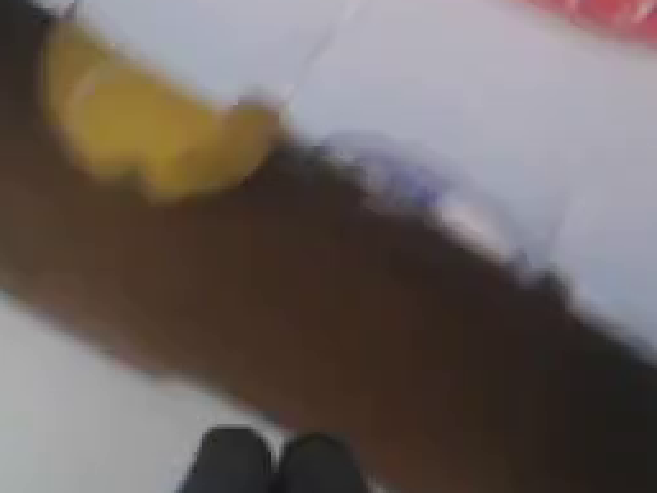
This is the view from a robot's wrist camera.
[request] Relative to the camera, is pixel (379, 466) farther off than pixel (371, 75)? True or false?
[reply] true
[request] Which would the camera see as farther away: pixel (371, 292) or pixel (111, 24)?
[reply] Pixel (371, 292).
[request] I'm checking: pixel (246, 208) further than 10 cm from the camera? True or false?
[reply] true
